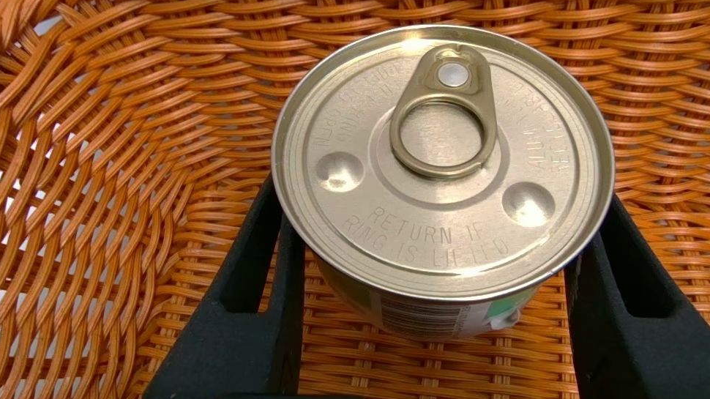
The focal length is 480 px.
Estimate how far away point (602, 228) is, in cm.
10.3
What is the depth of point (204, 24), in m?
0.158
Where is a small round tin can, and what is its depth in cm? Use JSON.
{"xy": [442, 148], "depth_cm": 9.5}
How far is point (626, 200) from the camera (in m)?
0.189
